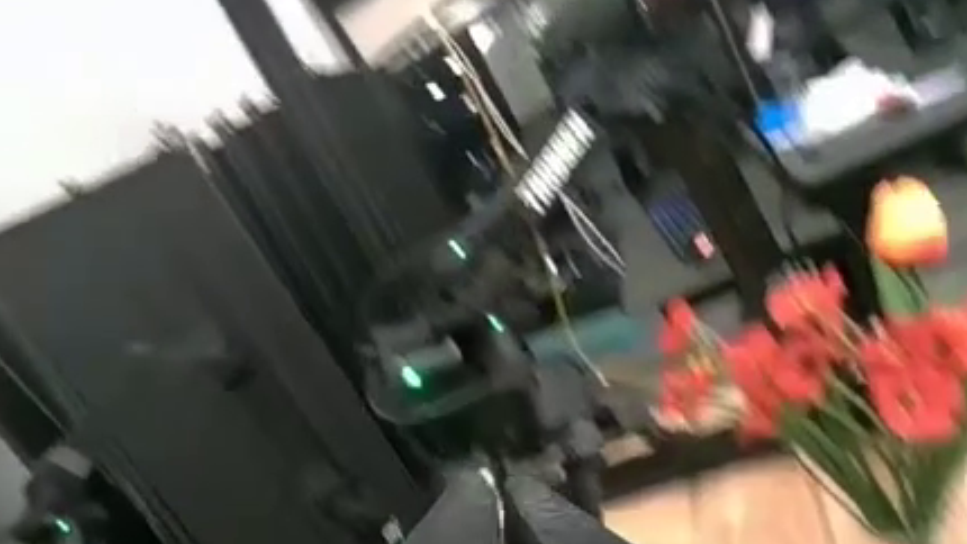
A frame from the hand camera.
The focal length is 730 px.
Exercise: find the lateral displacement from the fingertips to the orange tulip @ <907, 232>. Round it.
24 cm right
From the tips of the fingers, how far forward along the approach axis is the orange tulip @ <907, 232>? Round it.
31 cm
